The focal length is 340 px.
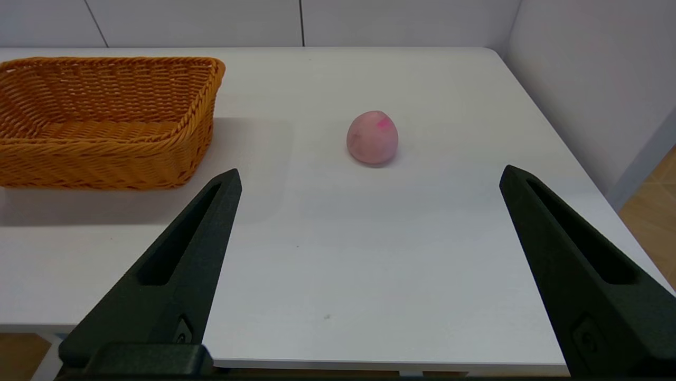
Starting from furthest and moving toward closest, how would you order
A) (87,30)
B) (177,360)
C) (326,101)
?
(87,30)
(326,101)
(177,360)

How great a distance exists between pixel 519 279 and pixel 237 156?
31.9 cm

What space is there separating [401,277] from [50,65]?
19.57 inches

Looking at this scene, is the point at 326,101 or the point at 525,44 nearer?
the point at 326,101

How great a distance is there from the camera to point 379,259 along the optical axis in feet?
0.97

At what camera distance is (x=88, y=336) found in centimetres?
6.4

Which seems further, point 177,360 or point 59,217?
point 59,217

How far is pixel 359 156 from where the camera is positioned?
15.31 inches

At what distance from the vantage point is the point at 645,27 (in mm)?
343

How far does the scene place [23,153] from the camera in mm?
310

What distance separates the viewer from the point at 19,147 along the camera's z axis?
1.003ft

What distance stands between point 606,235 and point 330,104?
35.9cm

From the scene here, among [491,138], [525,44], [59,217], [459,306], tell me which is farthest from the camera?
[525,44]

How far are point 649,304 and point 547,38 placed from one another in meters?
0.57

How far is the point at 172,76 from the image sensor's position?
1.404ft

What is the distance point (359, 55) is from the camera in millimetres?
627

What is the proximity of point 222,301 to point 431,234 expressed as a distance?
0.19m

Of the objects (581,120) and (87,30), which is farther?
(87,30)

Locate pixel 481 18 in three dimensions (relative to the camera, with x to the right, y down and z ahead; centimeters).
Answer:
(26.1, -31.8, 61.9)

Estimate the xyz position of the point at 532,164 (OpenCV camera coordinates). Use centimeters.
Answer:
(22.1, -3.2, 38.7)

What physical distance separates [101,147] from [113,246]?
9.0 centimetres

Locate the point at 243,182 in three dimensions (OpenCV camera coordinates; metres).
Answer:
(-0.103, -0.011, 0.371)

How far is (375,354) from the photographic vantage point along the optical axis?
0.24 meters
